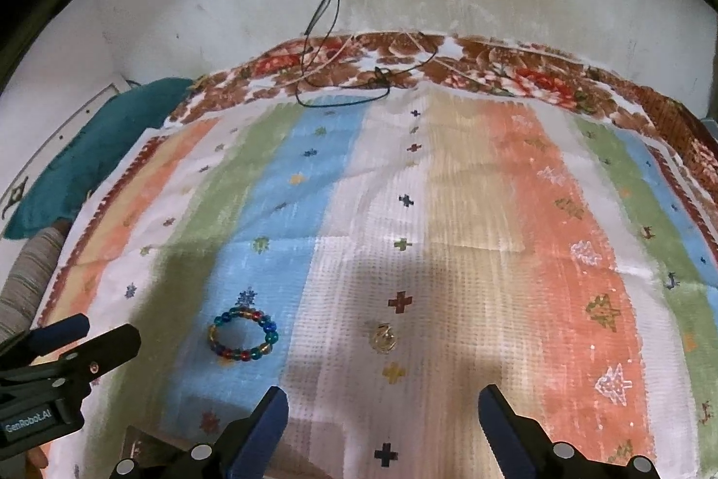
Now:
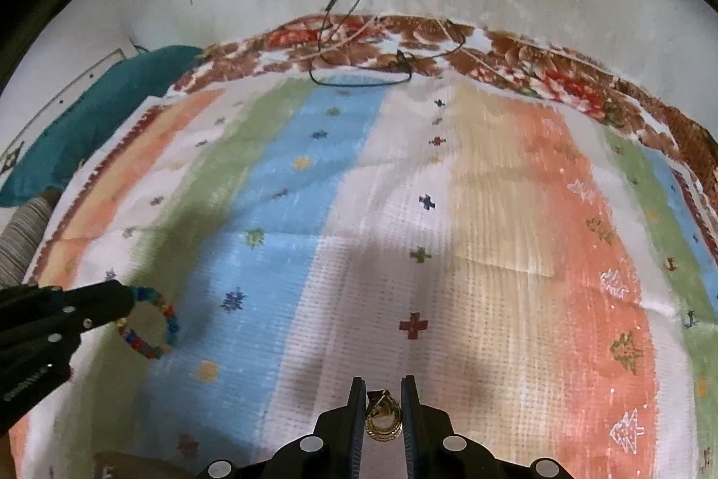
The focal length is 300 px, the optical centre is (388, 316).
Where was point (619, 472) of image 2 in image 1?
[610, 423]
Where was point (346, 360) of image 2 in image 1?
[345, 334]
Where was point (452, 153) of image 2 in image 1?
[427, 156]
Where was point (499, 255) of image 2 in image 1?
[472, 238]
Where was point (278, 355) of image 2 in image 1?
[287, 337]
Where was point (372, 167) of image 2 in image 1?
[358, 176]
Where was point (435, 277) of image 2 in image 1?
[417, 261]
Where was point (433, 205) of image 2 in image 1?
[411, 203]
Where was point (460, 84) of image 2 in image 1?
[434, 93]
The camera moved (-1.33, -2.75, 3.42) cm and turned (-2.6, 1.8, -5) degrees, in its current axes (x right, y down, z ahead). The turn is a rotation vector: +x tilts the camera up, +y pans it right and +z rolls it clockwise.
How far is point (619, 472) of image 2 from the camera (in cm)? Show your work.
In image 1: (610, 423)
Lens distortion: too large to triangulate
Depth by eye ≈ 15.2 cm
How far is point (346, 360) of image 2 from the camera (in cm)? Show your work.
In image 1: (345, 334)
Lens distortion: small
Corrected for the turn = (345, 334) rotated by (2.6, -1.8, 5) degrees = (335, 316)
Shift in y = 316 − 360 = -44 px
Pixels from centre = 316 − 316 = 0 px
Depth = (focal length × move down − pixels from centre × move ahead) / shift = (300 × (-2.75) − 0 × 3.42) / (-44) = (-825 − 0) / (-44) = -825 / (-44) = 18.8 cm
